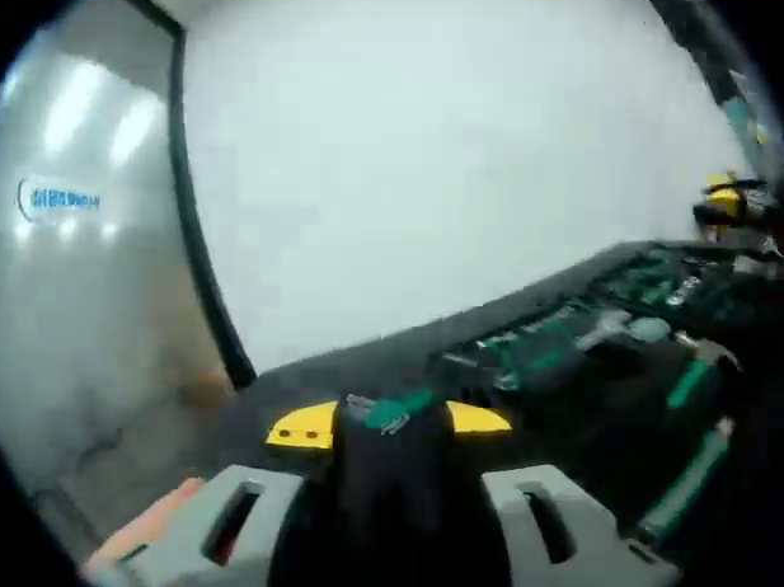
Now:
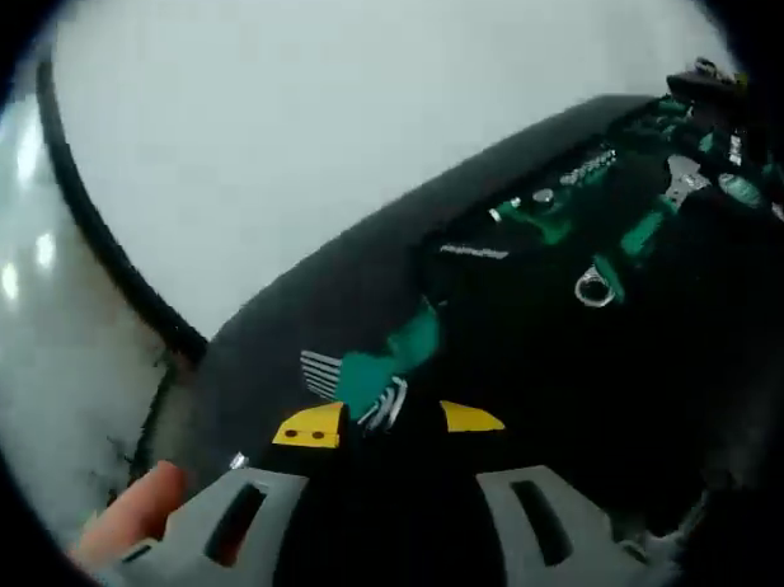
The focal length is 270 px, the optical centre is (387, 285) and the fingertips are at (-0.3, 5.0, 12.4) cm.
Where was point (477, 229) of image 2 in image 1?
[468, 350]
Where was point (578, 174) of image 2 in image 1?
[538, 324]
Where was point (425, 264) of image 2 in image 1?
[433, 367]
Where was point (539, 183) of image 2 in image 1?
[513, 328]
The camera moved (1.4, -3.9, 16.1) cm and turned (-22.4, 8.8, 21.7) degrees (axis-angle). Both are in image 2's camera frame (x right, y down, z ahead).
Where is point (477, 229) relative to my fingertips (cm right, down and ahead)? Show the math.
Same point in image 1: (468, 350)
Lens distortion: too large to triangulate
Depth by eye ≈ 18.3 cm
Right of the camera ≈ 6.4 cm
Down from the camera ≈ -4.0 cm
From the fingertips = (right, down, depth) - fingertips = (6.4, -4.0, 18.3) - (-0.3, 5.0, 12.4) = (6.7, -9.0, 5.9) cm
Between the fingers? no
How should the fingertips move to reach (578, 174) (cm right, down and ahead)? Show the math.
Same point in image 1: (538, 324)
Lens distortion: too large to triangulate
Depth by eye ≈ 16.1 cm
Right of the camera ≈ 15.2 cm
Down from the camera ≈ -8.8 cm
From the fingertips = (right, down, depth) - fingertips = (15.2, -8.8, 16.1) - (-0.3, 5.0, 12.4) = (15.5, -13.8, 3.7) cm
Between the fingers? no
